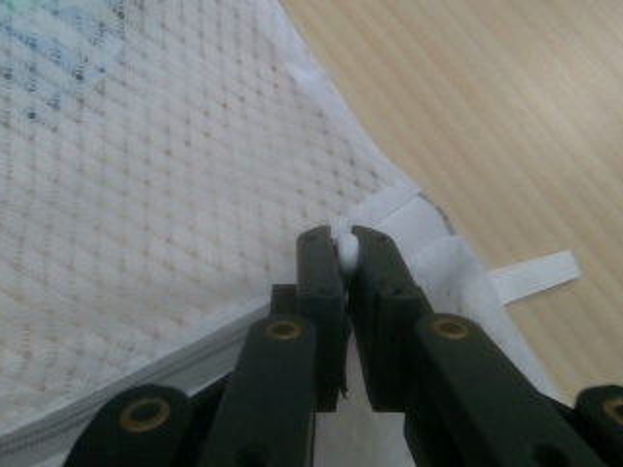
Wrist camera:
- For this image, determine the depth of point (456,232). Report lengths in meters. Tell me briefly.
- From the viewpoint of this photo, point (456,232) is 0.145 meters away.
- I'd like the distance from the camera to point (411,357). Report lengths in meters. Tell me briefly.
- The depth of point (411,357) is 0.070 meters.
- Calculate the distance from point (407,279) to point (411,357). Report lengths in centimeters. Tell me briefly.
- Point (407,279) and point (411,357) sit about 1.5 centimeters from each other.
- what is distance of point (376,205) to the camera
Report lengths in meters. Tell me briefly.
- The camera is separated from point (376,205) by 0.131 meters.
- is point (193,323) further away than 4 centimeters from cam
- Yes.
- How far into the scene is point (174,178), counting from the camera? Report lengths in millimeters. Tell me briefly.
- Point (174,178) sits 135 millimeters from the camera.
